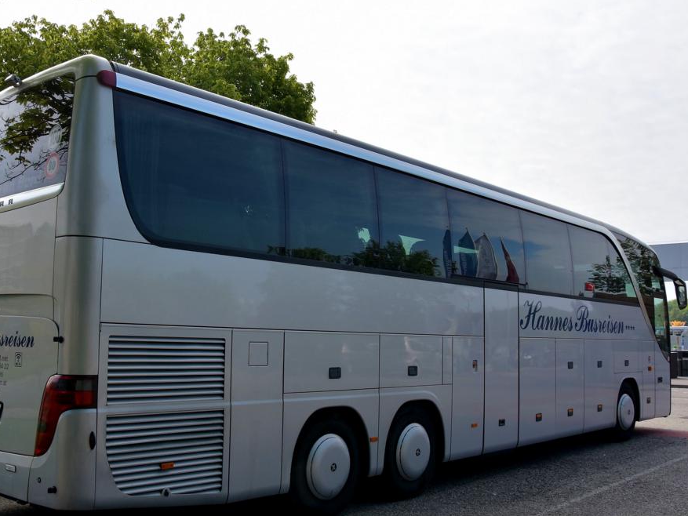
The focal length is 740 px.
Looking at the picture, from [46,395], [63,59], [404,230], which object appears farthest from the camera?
[63,59]

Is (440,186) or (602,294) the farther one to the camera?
(602,294)

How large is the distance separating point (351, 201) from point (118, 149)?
2.81 meters

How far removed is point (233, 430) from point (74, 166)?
2520mm

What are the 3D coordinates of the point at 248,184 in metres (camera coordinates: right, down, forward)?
(-0.86, -0.66, 6.60)

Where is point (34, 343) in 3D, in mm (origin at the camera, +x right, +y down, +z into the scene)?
(-2341, 644, 5489)

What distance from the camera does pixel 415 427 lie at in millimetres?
8313

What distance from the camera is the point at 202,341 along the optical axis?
606 cm

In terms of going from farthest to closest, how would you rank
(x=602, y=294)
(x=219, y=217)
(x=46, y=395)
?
(x=602, y=294) > (x=219, y=217) > (x=46, y=395)

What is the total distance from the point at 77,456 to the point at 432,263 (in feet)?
16.0

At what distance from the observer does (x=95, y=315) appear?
5304mm

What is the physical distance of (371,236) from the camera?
312 inches

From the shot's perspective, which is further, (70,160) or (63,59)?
(63,59)

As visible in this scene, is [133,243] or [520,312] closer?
[133,243]

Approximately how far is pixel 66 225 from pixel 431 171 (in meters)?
4.94

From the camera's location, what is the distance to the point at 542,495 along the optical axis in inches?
340

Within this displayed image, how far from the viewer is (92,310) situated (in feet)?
17.4

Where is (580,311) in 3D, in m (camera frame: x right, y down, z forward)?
(3.74, 0.85, 11.91)

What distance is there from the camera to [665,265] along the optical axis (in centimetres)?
4590

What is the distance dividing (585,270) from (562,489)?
14.5ft

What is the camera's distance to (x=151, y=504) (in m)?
5.55

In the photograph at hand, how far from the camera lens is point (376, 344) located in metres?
7.83

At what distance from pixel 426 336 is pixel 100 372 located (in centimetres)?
426
